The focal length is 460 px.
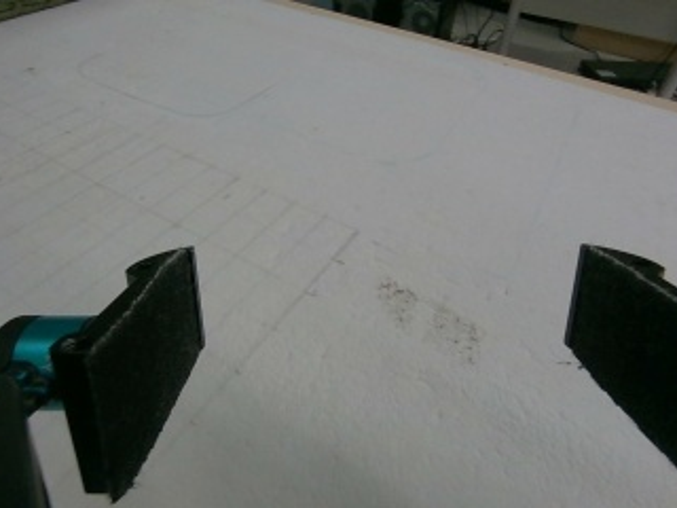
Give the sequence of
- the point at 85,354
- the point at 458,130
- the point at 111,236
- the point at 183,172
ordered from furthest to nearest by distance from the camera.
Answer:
the point at 458,130
the point at 183,172
the point at 111,236
the point at 85,354

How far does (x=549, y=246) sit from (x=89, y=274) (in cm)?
22.0

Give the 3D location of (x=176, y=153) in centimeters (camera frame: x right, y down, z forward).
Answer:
(-9.7, -6.0, 27.4)

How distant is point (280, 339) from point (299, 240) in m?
0.059

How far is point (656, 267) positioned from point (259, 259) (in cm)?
16.3

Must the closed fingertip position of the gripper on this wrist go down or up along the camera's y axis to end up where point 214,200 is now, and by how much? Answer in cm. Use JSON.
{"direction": "up", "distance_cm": 3.5}

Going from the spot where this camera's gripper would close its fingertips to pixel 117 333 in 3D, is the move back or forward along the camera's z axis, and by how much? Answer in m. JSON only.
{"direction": "back", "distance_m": 0.045}

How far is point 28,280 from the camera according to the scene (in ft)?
0.653

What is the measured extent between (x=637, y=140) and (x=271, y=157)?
25.0 cm

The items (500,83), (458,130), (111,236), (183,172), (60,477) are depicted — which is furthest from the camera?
(500,83)

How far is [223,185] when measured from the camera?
25.4 centimetres

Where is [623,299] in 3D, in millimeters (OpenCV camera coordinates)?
(52, 8, 84)

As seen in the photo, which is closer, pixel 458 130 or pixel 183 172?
pixel 183 172

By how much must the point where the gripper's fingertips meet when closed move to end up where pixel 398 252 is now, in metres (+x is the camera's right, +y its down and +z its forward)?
(0.021, -0.007, 0.112)

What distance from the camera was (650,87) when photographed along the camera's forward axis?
1.892 metres

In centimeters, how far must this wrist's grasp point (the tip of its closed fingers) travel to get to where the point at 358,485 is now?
7.7

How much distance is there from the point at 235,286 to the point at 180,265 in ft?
0.367

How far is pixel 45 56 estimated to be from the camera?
0.360 meters

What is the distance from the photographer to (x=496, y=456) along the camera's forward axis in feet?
0.513

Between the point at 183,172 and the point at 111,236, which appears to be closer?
the point at 111,236

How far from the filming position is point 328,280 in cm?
20.9

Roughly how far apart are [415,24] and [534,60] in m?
0.762

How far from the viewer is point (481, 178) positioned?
0.894 ft

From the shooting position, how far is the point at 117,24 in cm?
41.7

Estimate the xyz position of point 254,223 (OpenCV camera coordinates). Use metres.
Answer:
(-0.042, -0.016, 0.233)

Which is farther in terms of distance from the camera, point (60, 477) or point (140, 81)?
point (140, 81)

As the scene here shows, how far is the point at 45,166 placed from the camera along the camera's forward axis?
0.258 metres
